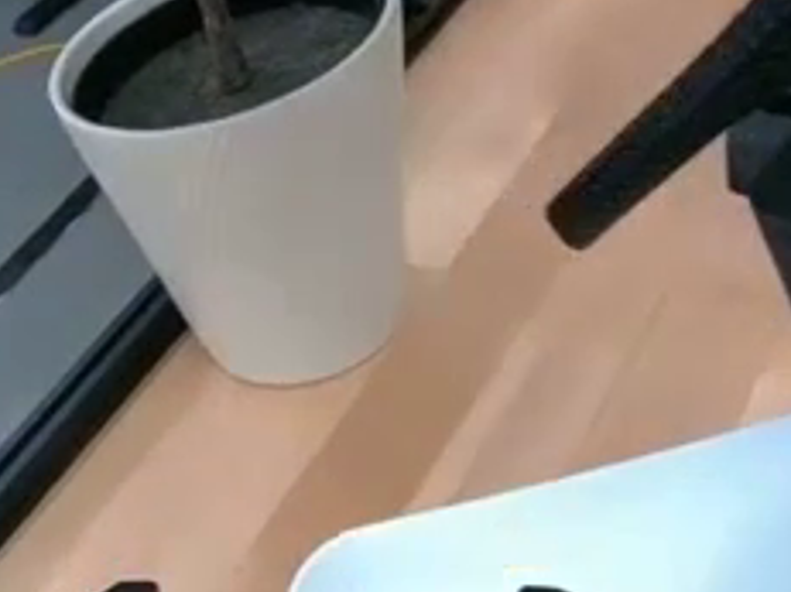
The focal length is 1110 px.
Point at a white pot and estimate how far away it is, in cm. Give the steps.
Location: (255, 196)
Edges: (87, 162), (398, 162)
Span in the image = 398 - 87 = 311 px
Real span ≈ 11.6 cm
Distance from the camera = focal length * real span / span in the image = 1110 * 11.6 / 311 = 41.4 cm
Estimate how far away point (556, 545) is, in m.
0.317
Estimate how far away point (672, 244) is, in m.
0.471
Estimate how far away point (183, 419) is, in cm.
48.3
